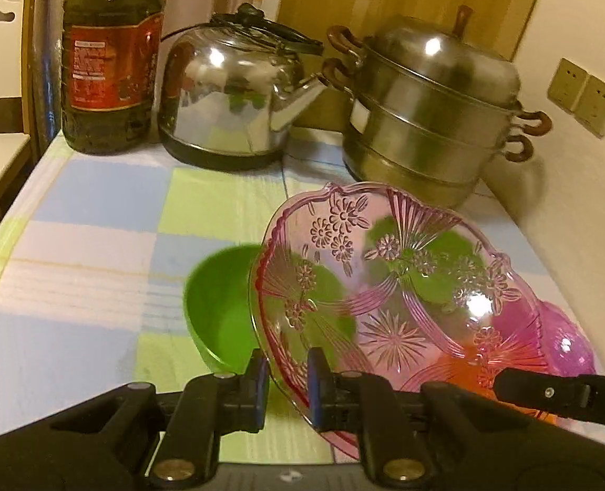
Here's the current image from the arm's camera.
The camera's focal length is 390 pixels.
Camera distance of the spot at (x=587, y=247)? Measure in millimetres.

Approximately 539 mm.

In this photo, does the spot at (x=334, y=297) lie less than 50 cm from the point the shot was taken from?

yes

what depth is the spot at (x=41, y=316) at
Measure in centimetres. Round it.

Around 33 cm.

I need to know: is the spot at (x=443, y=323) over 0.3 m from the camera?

no

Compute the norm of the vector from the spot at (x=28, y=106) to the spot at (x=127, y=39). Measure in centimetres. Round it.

That's roughly 100 cm.

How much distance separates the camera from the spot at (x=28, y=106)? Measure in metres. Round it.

It's roughly 1.09 m from the lens.

